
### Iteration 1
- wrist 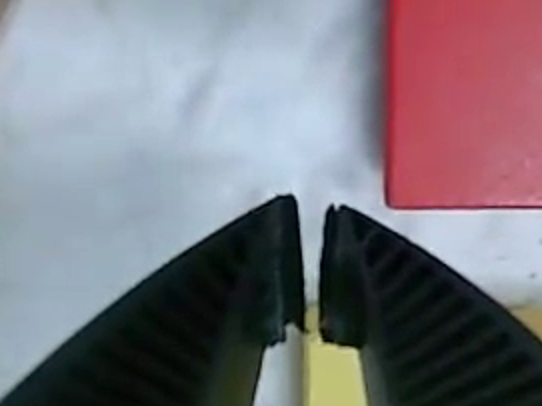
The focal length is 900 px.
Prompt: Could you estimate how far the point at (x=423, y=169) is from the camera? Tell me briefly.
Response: Roughly 5.5 in from the viewpoint.

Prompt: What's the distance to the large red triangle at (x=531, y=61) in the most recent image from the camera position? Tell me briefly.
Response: 5.2 in, roughly.

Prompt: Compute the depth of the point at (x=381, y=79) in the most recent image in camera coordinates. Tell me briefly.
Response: About 5.7 in.


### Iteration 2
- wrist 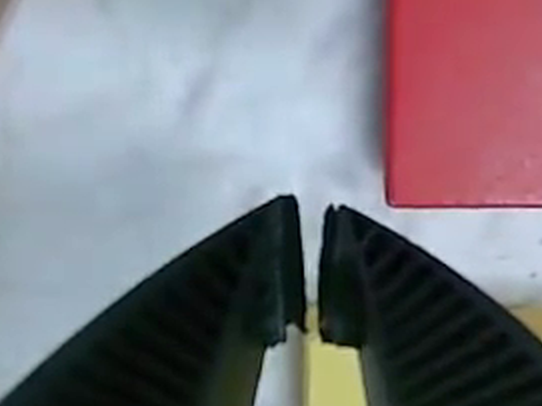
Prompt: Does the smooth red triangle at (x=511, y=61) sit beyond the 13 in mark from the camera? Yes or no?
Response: No

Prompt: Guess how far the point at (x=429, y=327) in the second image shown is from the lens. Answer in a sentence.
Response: I'd say 4.2 in.

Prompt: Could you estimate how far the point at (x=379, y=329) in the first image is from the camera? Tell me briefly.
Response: Roughly 4.3 in.


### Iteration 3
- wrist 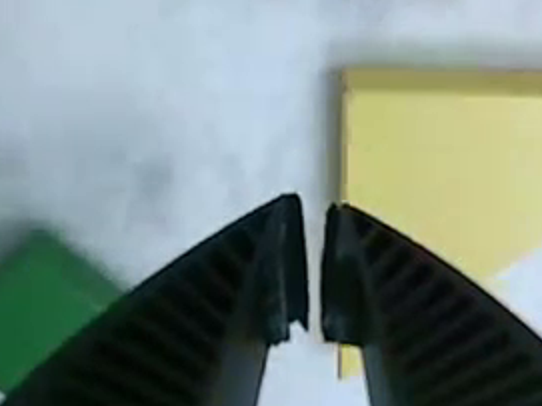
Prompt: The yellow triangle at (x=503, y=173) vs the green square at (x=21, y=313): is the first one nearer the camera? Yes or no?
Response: Yes


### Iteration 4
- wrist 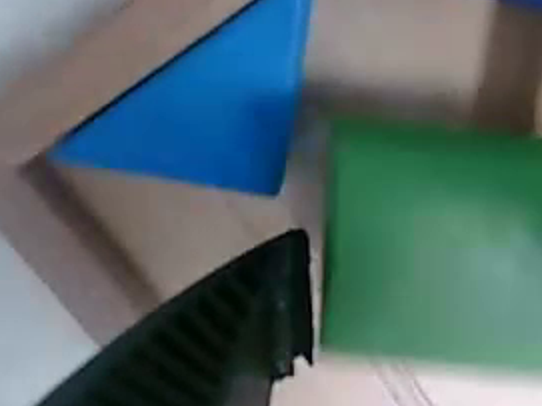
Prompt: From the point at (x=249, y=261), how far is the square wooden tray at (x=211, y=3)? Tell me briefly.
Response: Straight line: 1.4 in.

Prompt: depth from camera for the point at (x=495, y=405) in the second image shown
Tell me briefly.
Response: Around 3.7 in.


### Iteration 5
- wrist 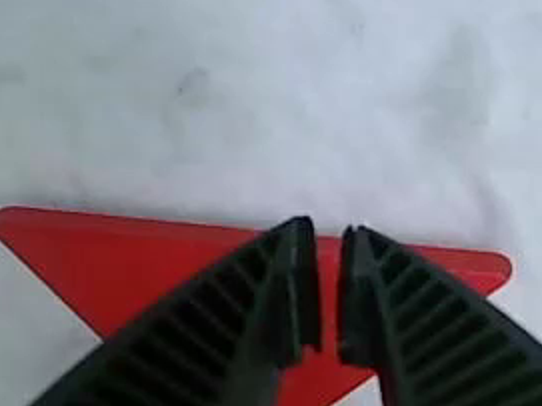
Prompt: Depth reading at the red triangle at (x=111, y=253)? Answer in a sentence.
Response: That's 6.7 in.

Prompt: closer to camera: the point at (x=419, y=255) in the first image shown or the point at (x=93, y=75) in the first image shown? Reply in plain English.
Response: Looks like the point at (x=419, y=255) in the first image shown.

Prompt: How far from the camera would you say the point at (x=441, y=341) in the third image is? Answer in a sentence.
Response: I'd say 4.1 in.


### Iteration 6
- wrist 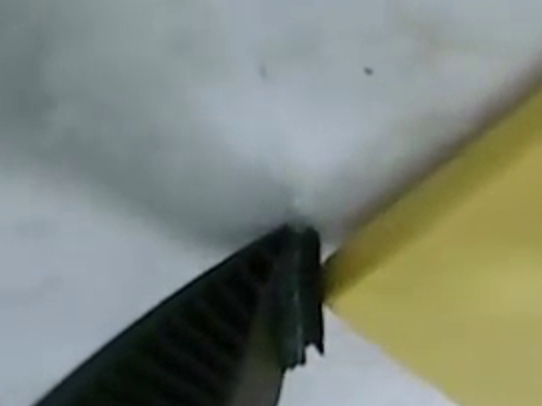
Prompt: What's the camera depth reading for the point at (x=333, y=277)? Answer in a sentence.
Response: That's 5.1 in.

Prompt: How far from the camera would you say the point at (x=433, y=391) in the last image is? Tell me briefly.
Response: 5.8 in.

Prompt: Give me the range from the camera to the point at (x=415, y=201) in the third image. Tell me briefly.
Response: 6.2 in.

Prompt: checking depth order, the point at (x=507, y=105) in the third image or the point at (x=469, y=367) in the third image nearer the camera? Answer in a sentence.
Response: That's the point at (x=469, y=367) in the third image.

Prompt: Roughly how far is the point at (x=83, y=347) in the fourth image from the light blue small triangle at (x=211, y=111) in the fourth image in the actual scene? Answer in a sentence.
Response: It comes to 2.0 in.

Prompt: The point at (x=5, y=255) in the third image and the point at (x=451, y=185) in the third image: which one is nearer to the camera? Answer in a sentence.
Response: The point at (x=451, y=185) in the third image is nearer the lens.

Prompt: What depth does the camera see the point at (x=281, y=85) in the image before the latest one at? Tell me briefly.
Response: 6.3 in.

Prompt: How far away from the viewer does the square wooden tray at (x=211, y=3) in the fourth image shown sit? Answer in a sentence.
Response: It's about 4.8 in away.

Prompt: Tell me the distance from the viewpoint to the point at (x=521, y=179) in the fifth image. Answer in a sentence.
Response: It's about 6.2 in away.

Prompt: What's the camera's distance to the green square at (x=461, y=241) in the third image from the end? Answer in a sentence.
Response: The camera is 4.6 in from the green square at (x=461, y=241) in the third image from the end.

